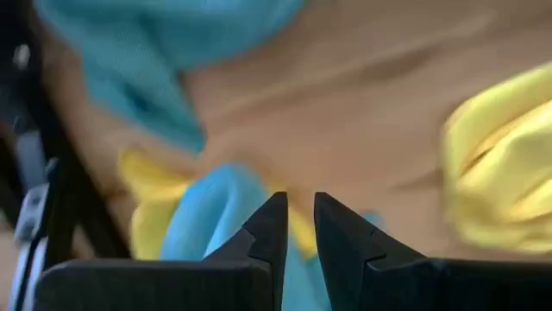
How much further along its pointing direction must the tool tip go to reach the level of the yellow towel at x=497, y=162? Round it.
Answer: approximately 9 centimetres
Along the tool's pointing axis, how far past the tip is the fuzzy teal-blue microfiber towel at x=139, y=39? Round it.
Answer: approximately 10 centimetres
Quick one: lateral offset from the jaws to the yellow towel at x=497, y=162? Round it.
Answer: 15 centimetres right
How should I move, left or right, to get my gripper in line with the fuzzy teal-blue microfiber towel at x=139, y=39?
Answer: left
